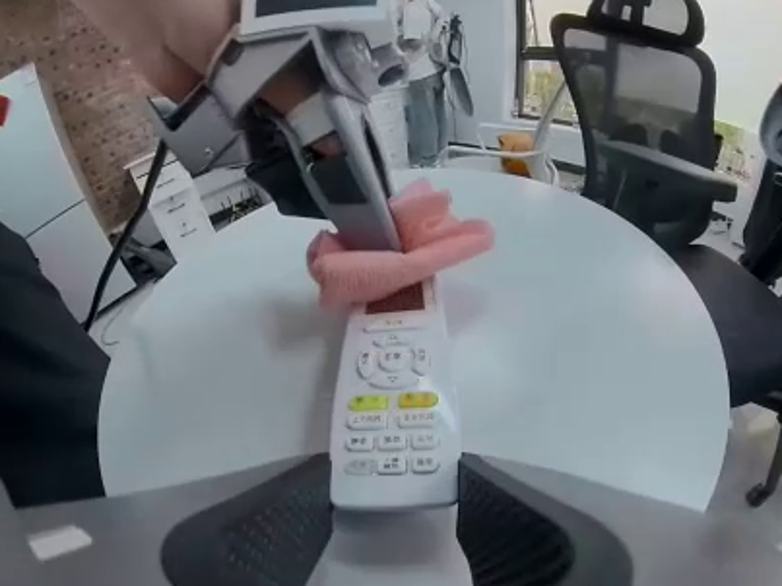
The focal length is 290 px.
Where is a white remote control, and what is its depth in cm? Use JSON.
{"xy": [394, 443], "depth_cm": 10.8}
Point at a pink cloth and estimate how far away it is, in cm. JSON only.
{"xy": [433, 235], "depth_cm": 16.9}
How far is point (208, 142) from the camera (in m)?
0.123
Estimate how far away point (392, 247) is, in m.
0.169
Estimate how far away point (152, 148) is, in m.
1.614
